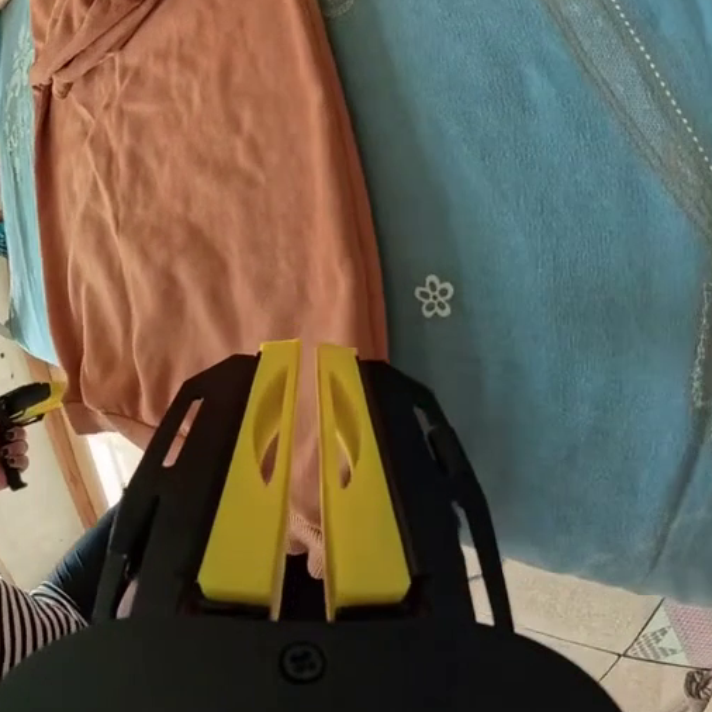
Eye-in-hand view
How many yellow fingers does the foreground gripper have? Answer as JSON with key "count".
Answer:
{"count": 2}
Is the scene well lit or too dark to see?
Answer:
Well lit
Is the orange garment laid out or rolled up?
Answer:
Laid out
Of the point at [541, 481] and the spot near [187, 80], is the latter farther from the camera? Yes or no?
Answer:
Yes
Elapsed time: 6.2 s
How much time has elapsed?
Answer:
6.2 s
